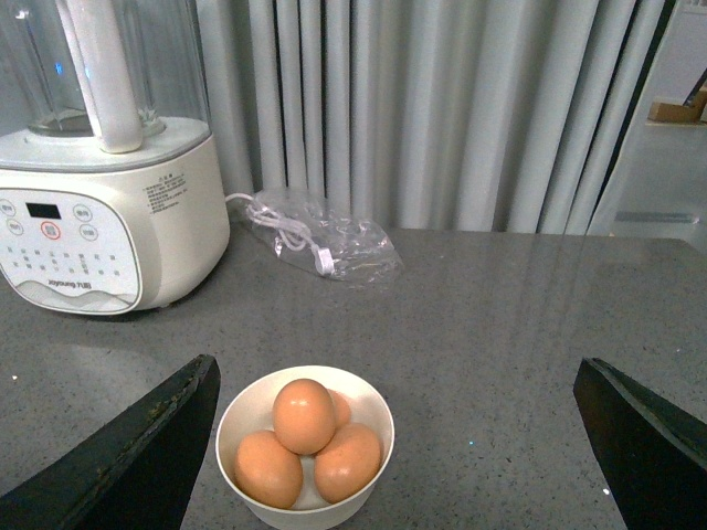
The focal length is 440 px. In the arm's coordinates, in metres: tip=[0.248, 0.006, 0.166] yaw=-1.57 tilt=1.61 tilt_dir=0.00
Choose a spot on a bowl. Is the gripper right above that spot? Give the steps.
Bowl: at (246, 414)
Where the gripper would land: below the image
Gap right in the image: about -0.089 m
Gap up in the image: about 0.155 m
Image right, in the arm's axes = (cos(yaw), sin(yaw)) = (cos(-1.57), sin(-1.57)) = (0.001, -1.000)
Image up, in the arm's axes = (-sin(yaw), cos(yaw)) = (1.000, 0.001)
Move = gap right * image right + gap up * image up = -0.089 * (0.001, -1.000) + 0.155 * (1.000, 0.001) = (0.155, 0.089) m
New position = tip + move = (0.248, 0.006) + (0.155, 0.089) = (0.403, 0.095) m
Distance to move = sqrt(0.155^2 + 0.089^2) = 0.179 m
Lined up (within 0.02 m)? 0.179 >= 0.02, so no
